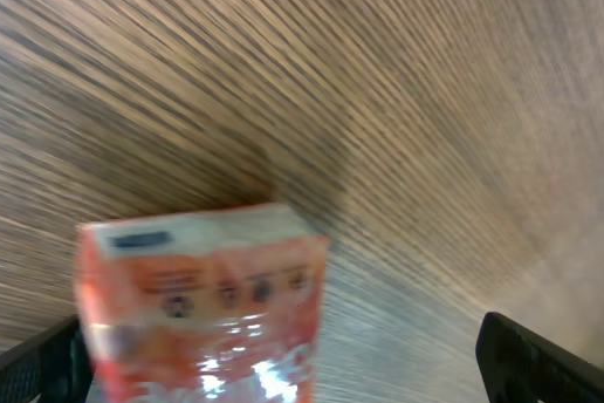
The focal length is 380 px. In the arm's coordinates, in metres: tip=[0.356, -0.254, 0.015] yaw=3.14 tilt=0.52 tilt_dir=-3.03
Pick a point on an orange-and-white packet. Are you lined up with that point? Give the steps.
Orange-and-white packet: pixel (206, 311)
Spot straight below the gripper: (241, 279)
Gap right in the picture ≈ -0.019 m
Gap up in the picture ≈ 0.017 m (measured in the arm's xy plane; from this camera angle, the point appears below the landing spot)
Picture right, in the arm's axes = (cos(yaw), sin(yaw)) = (cos(3.14), sin(3.14)) = (-1.000, 0.002)
Picture up, in the arm's axes = (-sin(yaw), cos(yaw)) = (-0.002, -1.000)
Move = gap right × picture right + gap up × picture up = -0.019 × (-1.000, 0.002) + 0.017 × (-0.002, -1.000) = (0.019, -0.017) m
Goal = tip + move = (0.356, -0.254) + (0.019, -0.017) = (0.375, -0.271) m
Distance to move = √(0.019² + (-0.017)²) = 0.025 m
Lined up (within 0.02 m)? 0.025 ≥ 0.02, so no
